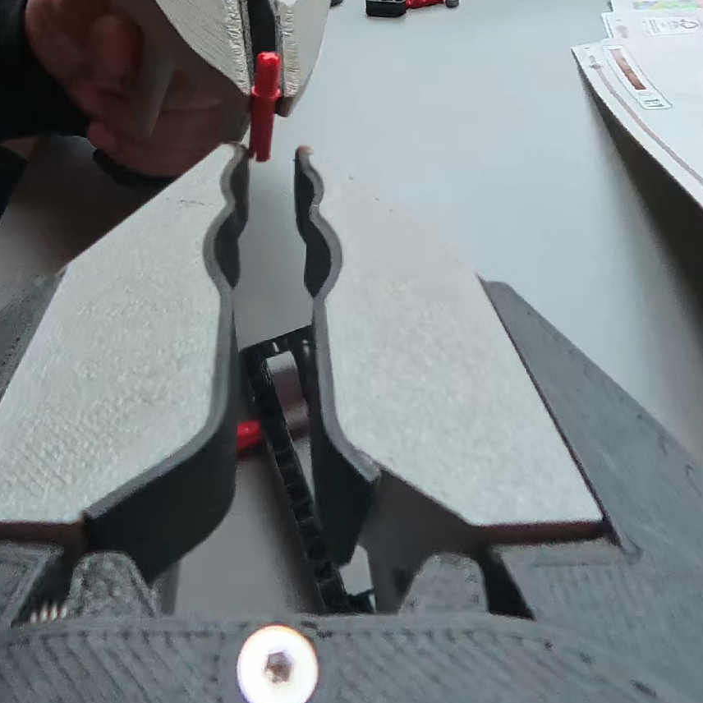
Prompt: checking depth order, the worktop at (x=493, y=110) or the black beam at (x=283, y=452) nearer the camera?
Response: black beam

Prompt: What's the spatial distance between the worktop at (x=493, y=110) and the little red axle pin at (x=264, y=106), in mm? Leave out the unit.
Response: 194

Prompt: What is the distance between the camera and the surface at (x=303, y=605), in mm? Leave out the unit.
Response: 188

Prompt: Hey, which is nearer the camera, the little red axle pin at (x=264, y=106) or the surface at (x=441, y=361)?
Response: surface at (x=441, y=361)

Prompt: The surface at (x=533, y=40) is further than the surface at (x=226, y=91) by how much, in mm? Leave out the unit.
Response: 194

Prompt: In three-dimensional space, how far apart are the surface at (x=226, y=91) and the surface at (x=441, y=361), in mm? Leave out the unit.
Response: 77

